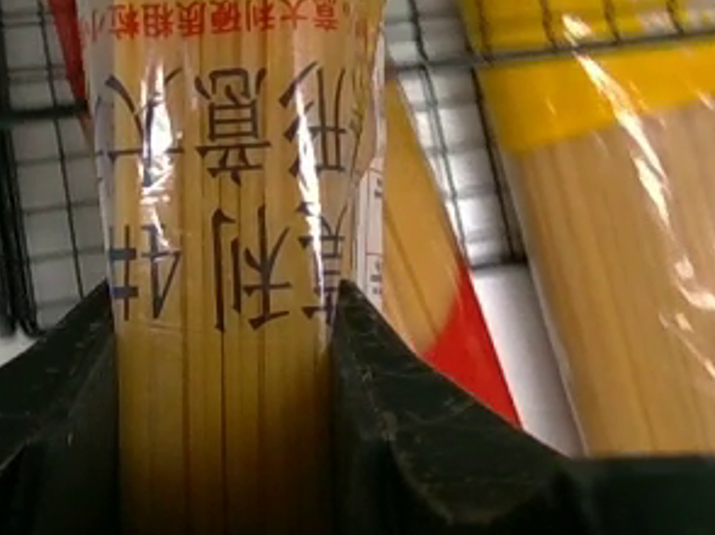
Operator: Which one is less deep in the scene, point (438, 431) or point (677, 373)?
Robot: point (438, 431)
Operator: What depth would a depth sensor at the camera report for point (215, 176)? Measure in m. Digits only.
Robot: 0.109
Operator: How far off is point (322, 400) from point (215, 176)? Measure in m. Digits only.
Robot: 0.030
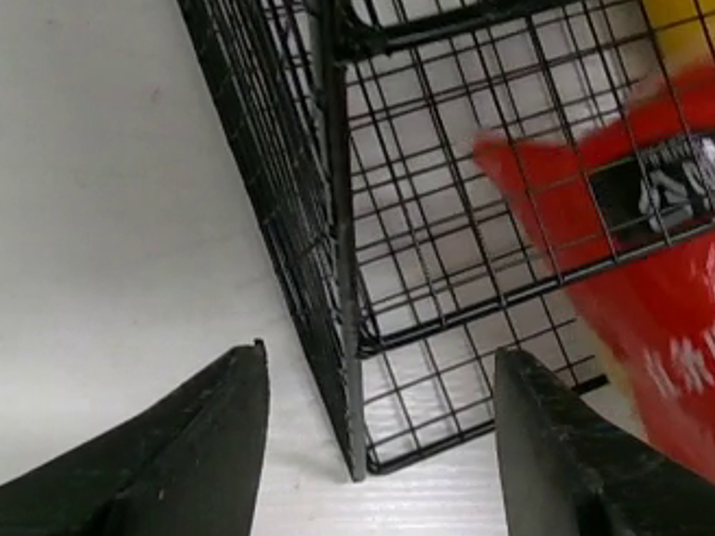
Operator: What depth would a depth sensor at the camera report for point (179, 144)? Measure in m. Digits only.
Robot: 0.247
Operator: How far off is point (301, 408) from point (404, 524)? Measure in m. Digits only.
Robot: 0.046
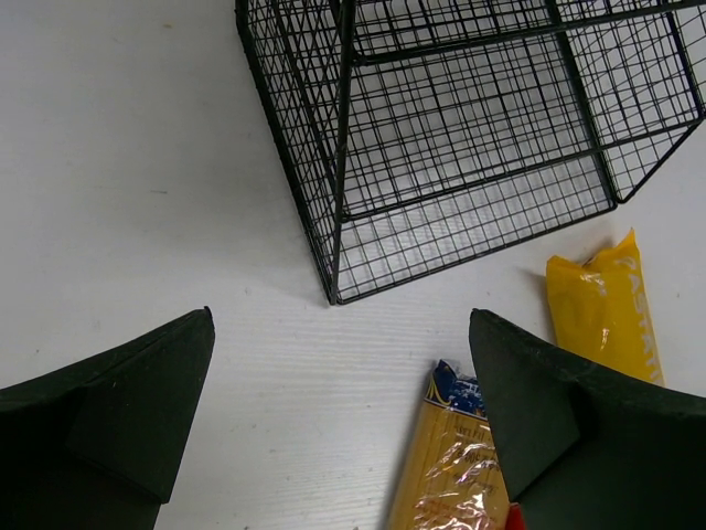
Operator: What depth would a depth sensor at the camera report for point (308, 430)? Measure in m. Digits only.
Robot: 0.280
Operator: How far off is point (36, 404) from point (487, 41)? Measure in m. Digits only.
Robot: 0.166
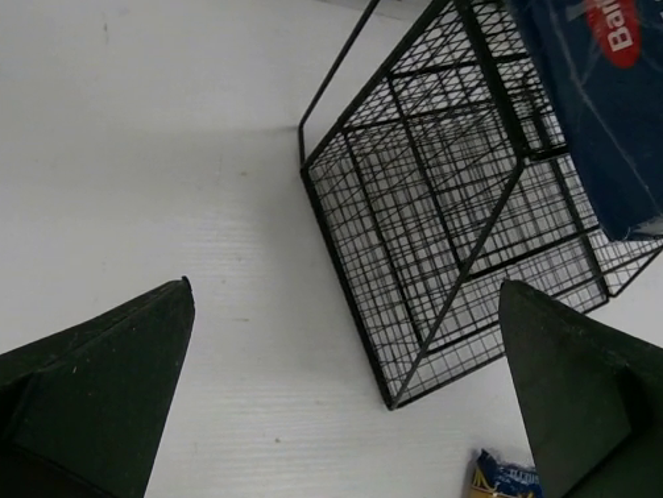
Operator: What depth would a depth sensor at the camera report for point (558, 162)? Measure in m. Digits only.
Robot: 0.492
Operator: How far off is point (610, 41) from point (11, 448)? Measure in m. Digits only.
Robot: 0.200
